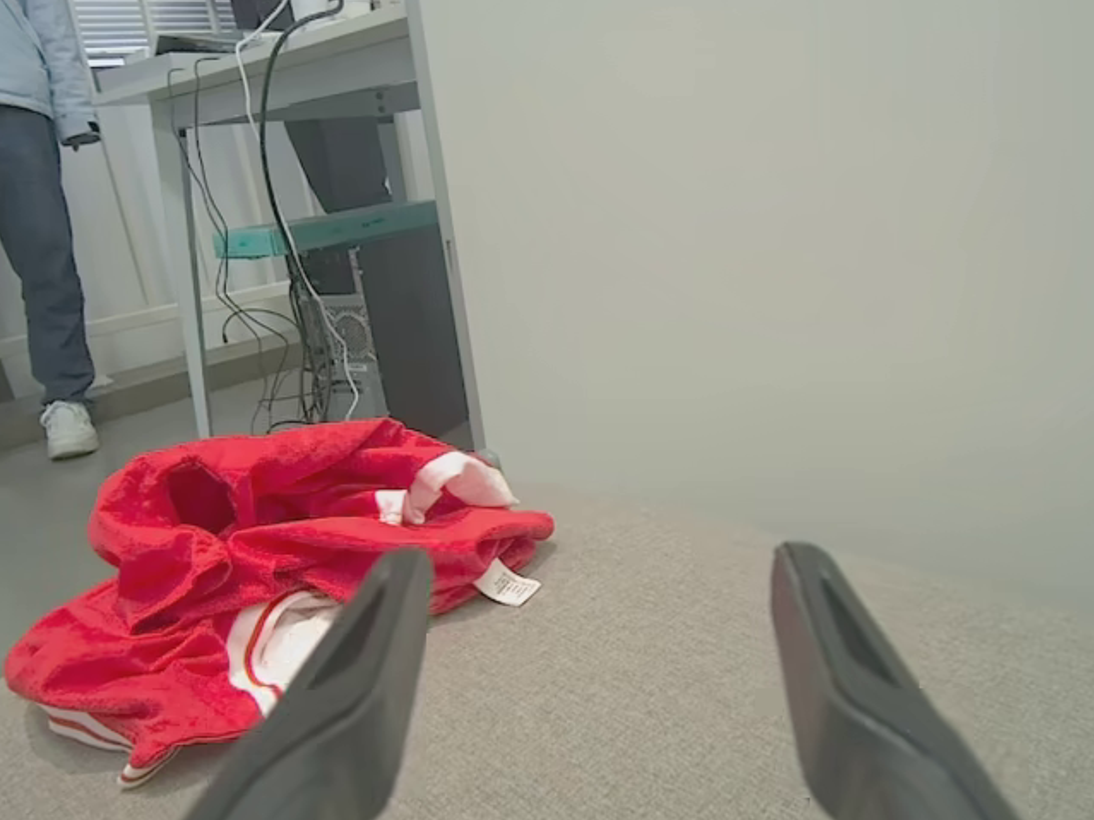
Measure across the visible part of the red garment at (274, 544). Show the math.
Physical size ~ 23.3 cm
Edges: (21, 694), (445, 444)
Size in the image = sqrt((445 - 21)**2 + (694 - 444)**2) = 492 px
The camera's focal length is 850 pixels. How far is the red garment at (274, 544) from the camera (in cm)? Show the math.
Depth = focal length * physical size / size in the image = 850 * 23.3 / 492 = 40.3 cm
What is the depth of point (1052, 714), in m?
0.320
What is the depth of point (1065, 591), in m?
0.657
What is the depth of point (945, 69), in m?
0.590
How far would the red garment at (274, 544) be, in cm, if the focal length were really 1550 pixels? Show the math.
Depth = focal length * physical size / size in the image = 1550 * 23.3 / 492 = 73.4 cm
